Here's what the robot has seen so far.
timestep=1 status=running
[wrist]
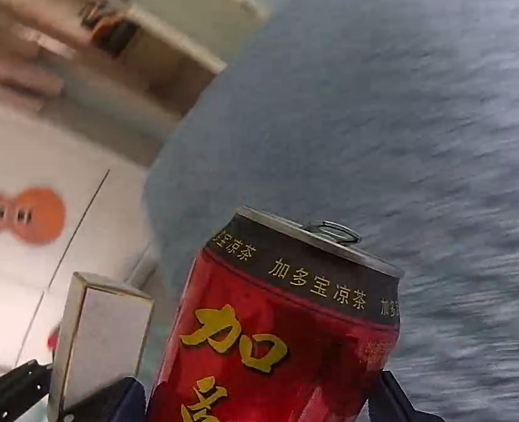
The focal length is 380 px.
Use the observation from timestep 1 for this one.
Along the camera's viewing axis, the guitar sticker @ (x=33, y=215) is 1652 mm out.
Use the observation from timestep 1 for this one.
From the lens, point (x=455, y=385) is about 155 mm away.
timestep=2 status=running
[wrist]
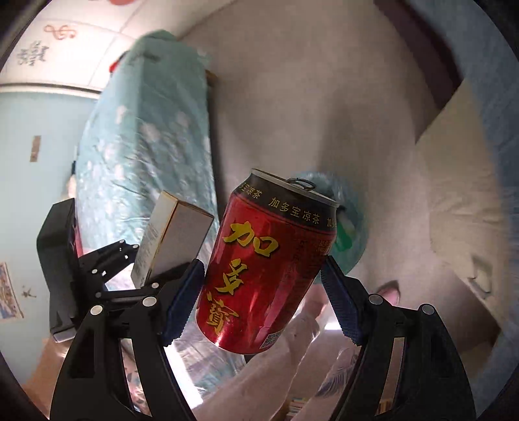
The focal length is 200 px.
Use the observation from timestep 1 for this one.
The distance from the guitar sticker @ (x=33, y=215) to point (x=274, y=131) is 1721 mm.
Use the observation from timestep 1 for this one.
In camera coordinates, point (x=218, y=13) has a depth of 1577 mm.
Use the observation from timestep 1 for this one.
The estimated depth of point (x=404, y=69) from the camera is 260 mm.
